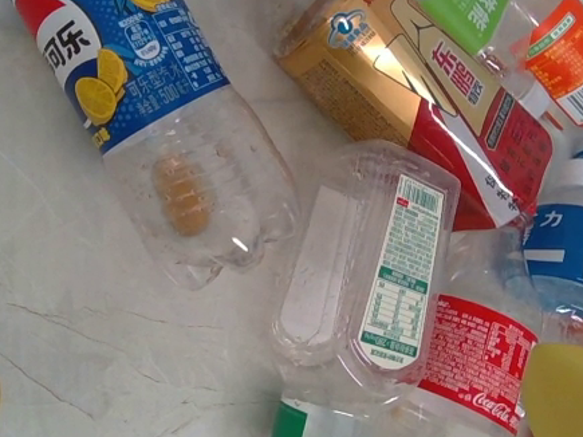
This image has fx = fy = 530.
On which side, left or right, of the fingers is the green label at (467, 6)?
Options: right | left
right
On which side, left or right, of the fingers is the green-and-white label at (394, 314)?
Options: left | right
right
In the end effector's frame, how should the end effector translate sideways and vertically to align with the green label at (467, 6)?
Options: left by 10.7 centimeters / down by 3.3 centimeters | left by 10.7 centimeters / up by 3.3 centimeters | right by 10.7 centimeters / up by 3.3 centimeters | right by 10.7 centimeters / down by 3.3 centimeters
right by 10.7 centimeters / up by 3.3 centimeters
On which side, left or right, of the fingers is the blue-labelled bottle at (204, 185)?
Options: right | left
left
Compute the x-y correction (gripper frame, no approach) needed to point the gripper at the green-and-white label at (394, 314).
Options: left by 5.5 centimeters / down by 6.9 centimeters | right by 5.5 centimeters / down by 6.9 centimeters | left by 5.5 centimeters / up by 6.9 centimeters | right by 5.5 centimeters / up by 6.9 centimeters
right by 5.5 centimeters / down by 6.9 centimeters
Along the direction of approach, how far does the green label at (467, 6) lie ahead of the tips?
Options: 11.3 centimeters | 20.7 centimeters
20.7 centimeters
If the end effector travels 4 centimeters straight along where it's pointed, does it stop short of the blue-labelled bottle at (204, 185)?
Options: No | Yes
Yes
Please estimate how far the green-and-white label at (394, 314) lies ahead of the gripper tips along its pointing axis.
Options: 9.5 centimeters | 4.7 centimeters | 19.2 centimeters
9.5 centimeters
